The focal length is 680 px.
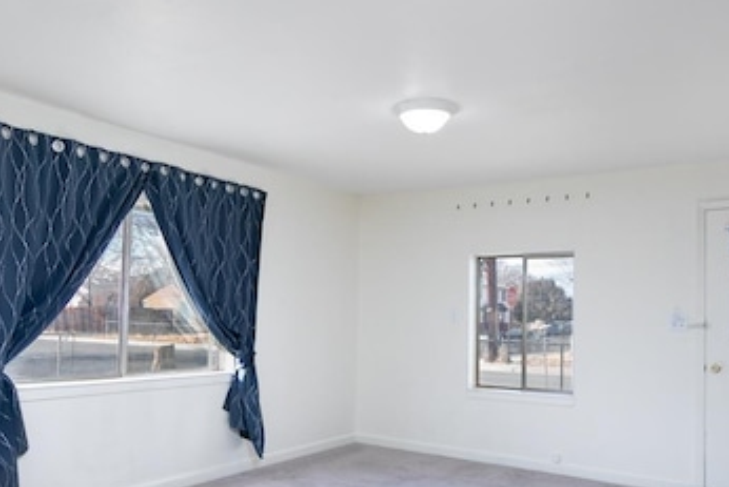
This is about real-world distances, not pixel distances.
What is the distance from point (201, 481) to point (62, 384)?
1.37 m

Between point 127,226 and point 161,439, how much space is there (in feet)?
4.83

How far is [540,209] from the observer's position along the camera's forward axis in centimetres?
574

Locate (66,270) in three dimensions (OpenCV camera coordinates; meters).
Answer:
(-1.76, 0.16, 3.90)

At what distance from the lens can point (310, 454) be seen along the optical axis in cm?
582

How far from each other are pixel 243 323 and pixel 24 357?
1692 mm

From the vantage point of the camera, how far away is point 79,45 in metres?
3.06

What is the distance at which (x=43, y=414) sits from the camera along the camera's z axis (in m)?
3.81

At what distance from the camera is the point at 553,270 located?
574 centimetres

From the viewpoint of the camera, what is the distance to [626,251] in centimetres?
532

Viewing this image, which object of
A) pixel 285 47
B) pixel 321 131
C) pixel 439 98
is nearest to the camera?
pixel 285 47

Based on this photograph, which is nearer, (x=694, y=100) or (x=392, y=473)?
(x=694, y=100)

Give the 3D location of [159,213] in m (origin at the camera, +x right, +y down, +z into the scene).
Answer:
(-1.40, -0.19, 4.55)

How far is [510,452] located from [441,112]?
3200 millimetres

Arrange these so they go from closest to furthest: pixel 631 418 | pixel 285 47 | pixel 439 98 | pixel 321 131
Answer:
pixel 285 47, pixel 439 98, pixel 321 131, pixel 631 418

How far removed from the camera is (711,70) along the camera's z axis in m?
3.33

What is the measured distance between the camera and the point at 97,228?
4.12 m

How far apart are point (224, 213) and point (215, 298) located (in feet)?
2.08

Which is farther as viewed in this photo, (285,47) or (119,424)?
(119,424)

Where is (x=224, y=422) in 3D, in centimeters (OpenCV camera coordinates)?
(-107, 136, 500)

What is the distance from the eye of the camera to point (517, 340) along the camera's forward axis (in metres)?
5.84

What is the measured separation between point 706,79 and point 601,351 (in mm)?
2506

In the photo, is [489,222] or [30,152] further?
[489,222]
